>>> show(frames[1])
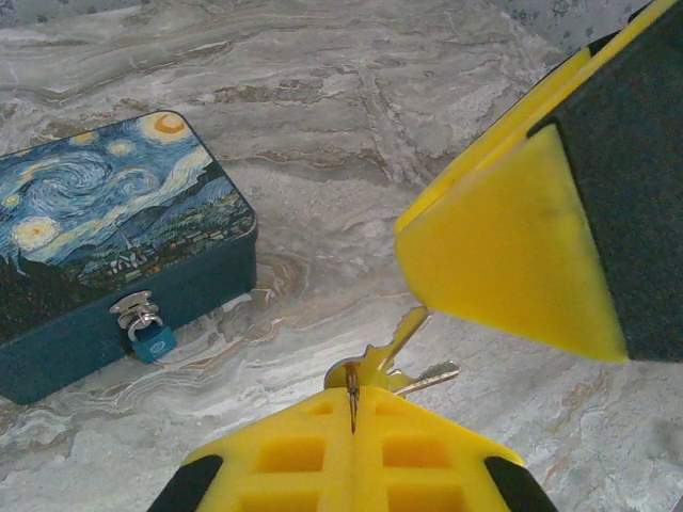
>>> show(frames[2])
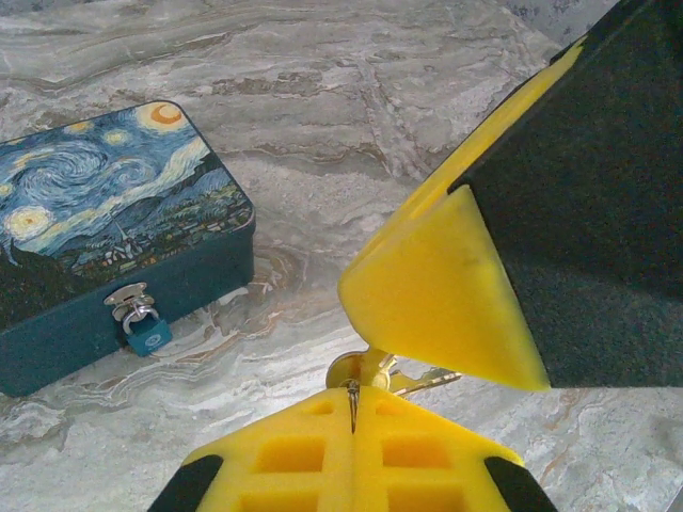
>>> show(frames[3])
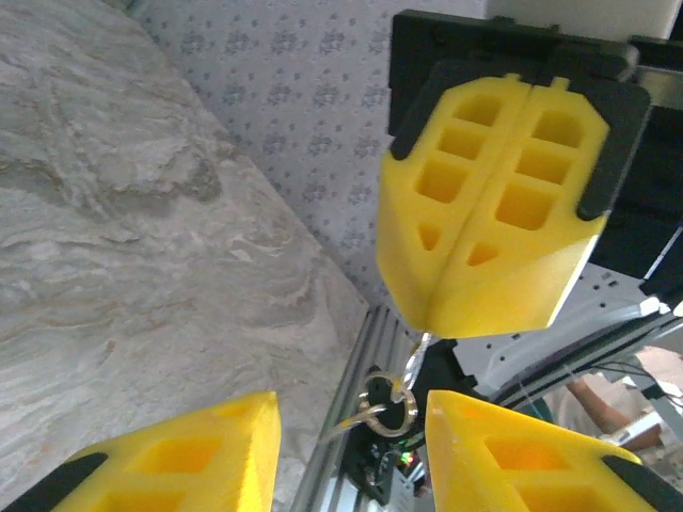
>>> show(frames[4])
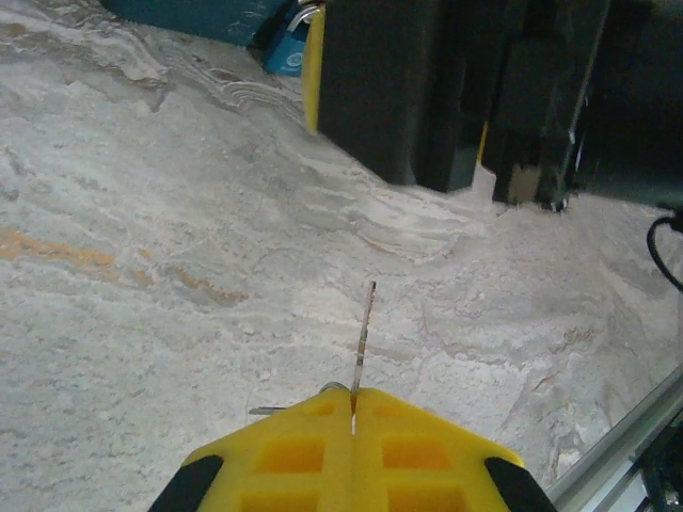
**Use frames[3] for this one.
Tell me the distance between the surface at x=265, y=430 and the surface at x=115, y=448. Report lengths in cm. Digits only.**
2.6

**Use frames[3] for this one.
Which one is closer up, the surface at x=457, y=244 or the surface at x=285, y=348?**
surface at x=457, y=244

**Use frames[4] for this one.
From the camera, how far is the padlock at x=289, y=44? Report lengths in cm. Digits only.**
20.1

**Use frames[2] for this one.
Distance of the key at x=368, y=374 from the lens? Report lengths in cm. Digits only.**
9.1

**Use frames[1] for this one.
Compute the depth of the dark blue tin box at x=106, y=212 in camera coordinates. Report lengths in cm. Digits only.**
24.7

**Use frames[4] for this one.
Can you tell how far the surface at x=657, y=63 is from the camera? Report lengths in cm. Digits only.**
9.9

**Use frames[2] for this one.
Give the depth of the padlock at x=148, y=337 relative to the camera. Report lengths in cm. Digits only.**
26.1

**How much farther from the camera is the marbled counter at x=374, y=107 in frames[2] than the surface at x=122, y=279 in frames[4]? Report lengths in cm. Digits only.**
29.4

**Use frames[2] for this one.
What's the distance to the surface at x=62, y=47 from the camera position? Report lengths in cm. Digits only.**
42.5

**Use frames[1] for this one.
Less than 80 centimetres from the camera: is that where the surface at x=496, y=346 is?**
yes

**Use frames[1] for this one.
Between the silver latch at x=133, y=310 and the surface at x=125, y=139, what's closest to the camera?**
silver latch at x=133, y=310

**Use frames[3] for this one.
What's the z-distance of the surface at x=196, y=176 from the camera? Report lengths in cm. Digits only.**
55.5

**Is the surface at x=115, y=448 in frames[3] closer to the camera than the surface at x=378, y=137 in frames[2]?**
yes

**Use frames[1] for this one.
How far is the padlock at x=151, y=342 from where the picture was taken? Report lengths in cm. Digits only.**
26.3

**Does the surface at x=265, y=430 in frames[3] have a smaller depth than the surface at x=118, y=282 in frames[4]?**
yes

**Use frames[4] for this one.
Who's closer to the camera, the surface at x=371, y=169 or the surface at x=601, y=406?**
surface at x=371, y=169

